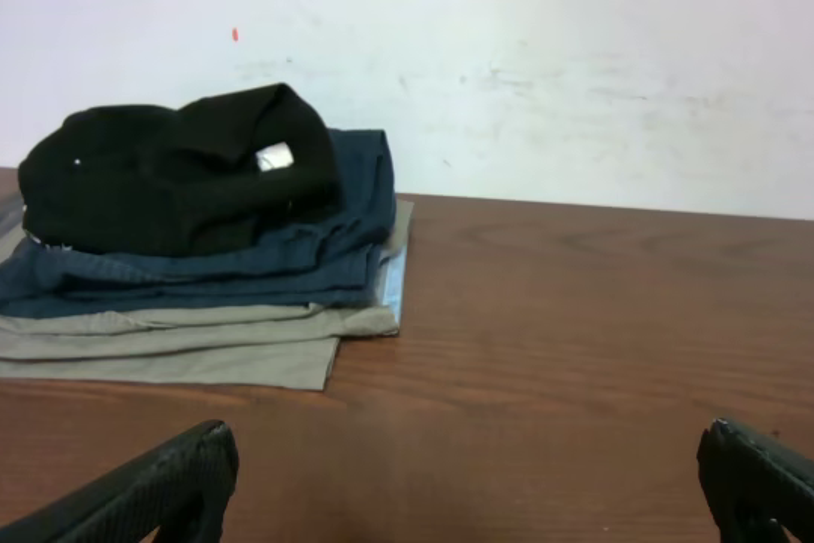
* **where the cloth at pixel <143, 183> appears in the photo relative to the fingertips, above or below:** Above
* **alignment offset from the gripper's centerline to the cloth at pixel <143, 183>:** 245 mm to the left, then 28 mm down
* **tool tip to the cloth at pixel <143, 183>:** 376 mm
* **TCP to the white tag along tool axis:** 349 mm
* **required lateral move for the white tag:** Left
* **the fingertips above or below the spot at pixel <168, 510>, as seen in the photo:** Above
